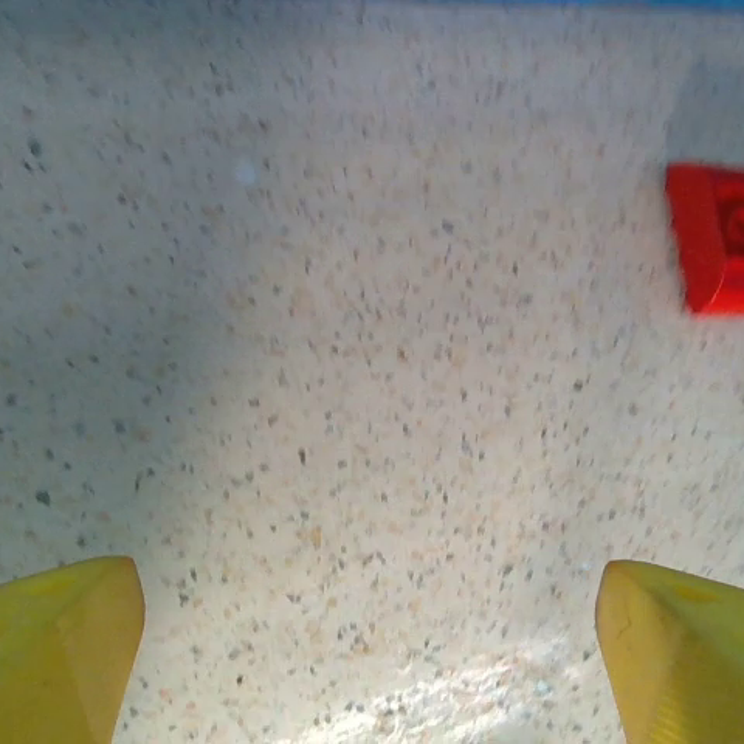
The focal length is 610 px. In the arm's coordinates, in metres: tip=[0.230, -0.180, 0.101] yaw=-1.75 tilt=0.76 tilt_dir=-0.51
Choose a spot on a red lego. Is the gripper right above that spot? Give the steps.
Red lego: at (733, 262)
Where the gripper would land: (276, 555)
Offset right in the image ≈ 0.160 m
Offset up in the image ≈ 0.103 m
Image right, in the arm's axes = (cos(yaw), sin(yaw)) = (cos(-1.75), sin(-1.75)) = (-0.178, -0.984)
Image up, in the arm's axes = (-sin(yaw), cos(yaw)) = (0.984, -0.178)
Move = offset right × image right + offset up × image up = 0.160 × (-0.178, -0.984) + 0.103 × (0.984, -0.178) = (0.073, -0.176) m
Target = tip + move = (0.230, -0.180) + (0.073, -0.176) = (0.303, -0.356) m
Distance to move = √(0.073² + (-0.176)²) = 0.191 m
Lined up (within 0.02 m)? 0.191 ≥ 0.02, so no
